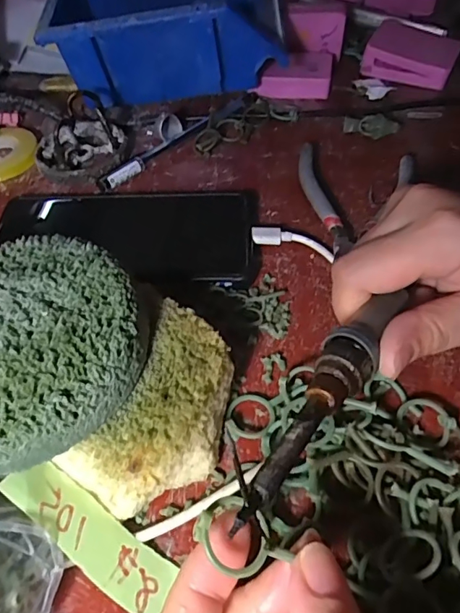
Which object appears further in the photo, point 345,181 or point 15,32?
point 15,32

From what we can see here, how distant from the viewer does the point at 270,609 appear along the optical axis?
6.12 inches

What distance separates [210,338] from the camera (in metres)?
0.21

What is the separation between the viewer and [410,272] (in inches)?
8.11

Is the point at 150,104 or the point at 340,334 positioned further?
the point at 150,104

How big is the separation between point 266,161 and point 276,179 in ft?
0.07

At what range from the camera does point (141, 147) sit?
36.0 cm

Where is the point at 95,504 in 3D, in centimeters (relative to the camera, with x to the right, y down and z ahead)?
(-5.3, 7.8, 19.3)

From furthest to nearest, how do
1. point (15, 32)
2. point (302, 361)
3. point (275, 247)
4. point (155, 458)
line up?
point (15, 32) → point (275, 247) → point (302, 361) → point (155, 458)

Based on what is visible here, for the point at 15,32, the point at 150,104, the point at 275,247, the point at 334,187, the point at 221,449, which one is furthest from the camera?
the point at 15,32

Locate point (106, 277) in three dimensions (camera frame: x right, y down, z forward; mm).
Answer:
(-52, -12, 199)

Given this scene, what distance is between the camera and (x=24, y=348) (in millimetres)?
179

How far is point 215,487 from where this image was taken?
0.21m

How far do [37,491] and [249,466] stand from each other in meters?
0.09

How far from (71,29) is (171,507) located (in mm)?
310

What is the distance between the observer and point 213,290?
26.5cm

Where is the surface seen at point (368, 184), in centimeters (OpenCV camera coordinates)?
(9.4, -8.4, 32.8)

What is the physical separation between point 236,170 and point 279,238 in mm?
81

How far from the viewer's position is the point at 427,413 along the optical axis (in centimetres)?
22.9

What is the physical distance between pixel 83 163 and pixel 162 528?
10.22 inches

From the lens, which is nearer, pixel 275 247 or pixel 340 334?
pixel 340 334

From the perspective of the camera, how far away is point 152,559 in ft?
0.63

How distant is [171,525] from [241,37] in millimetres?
306
